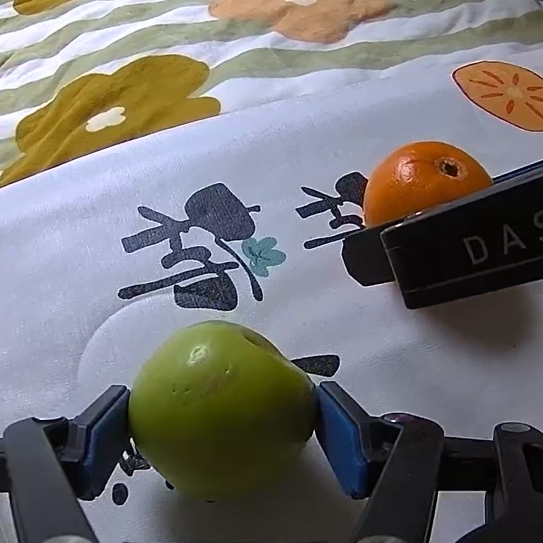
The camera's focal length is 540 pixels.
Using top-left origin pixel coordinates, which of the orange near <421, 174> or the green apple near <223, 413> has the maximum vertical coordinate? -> The green apple
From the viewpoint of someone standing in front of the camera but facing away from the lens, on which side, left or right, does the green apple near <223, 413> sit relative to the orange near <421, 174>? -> Left
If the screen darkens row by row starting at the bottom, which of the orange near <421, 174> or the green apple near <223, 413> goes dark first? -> The green apple
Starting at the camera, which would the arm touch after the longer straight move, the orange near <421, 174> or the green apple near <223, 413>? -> The orange
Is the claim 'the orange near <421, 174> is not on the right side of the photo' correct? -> No
